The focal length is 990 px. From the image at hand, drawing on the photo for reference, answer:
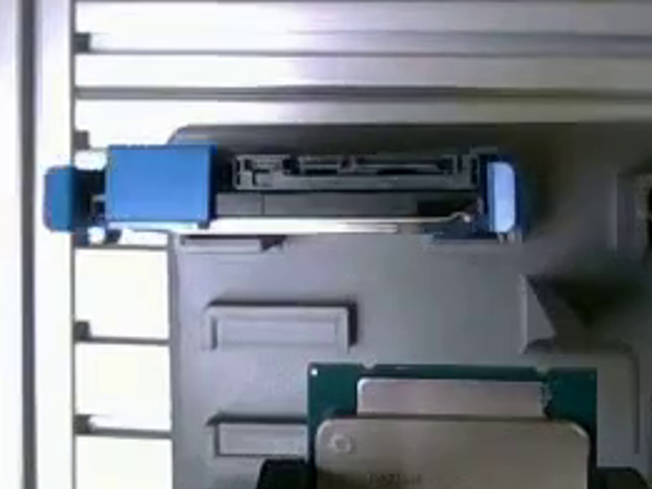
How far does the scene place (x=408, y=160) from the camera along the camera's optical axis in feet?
0.767

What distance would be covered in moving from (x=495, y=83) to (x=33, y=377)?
0.225 meters

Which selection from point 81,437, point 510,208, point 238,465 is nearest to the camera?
point 510,208

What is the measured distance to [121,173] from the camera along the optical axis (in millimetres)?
236

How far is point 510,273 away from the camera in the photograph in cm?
37.5

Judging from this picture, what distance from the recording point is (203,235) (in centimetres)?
35.2

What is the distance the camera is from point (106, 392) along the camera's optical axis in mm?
410

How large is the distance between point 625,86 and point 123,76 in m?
0.199

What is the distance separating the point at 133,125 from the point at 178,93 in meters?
0.023

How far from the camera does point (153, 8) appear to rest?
39.4cm

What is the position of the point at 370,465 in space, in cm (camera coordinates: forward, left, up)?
(14.3, -0.7, -3.2)

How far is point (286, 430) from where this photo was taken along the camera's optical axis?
381 mm

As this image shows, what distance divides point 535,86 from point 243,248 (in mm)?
129

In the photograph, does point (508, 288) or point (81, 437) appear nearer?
point (508, 288)

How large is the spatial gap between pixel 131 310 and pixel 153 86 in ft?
0.301

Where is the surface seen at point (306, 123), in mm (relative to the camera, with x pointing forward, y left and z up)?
(391, 8, 48)

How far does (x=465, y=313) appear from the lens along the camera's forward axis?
37.9 cm

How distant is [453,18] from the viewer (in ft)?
1.239

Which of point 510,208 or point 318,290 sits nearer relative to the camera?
point 510,208

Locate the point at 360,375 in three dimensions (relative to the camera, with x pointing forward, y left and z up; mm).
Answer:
(149, -5, -20)

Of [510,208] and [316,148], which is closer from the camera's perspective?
[510,208]

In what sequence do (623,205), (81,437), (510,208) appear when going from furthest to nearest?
(81,437) → (623,205) → (510,208)

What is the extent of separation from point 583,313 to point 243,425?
137 millimetres
